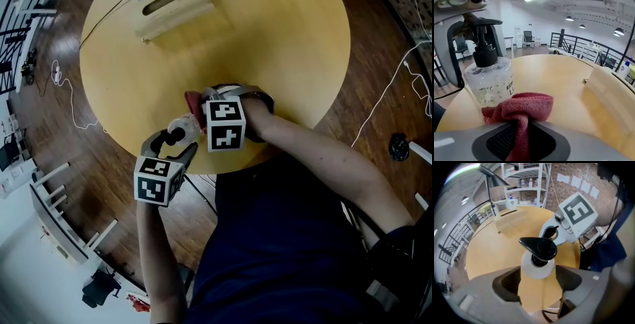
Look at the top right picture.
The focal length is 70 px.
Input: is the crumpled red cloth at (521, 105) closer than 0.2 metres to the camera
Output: Yes
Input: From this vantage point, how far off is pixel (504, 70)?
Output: 0.091 metres
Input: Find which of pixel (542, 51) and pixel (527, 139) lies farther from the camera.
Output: Pixel (542, 51)
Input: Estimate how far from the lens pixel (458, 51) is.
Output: 1.854 metres
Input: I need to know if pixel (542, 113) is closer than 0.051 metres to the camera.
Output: No
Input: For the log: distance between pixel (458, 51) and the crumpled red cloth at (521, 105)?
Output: 3.634 metres
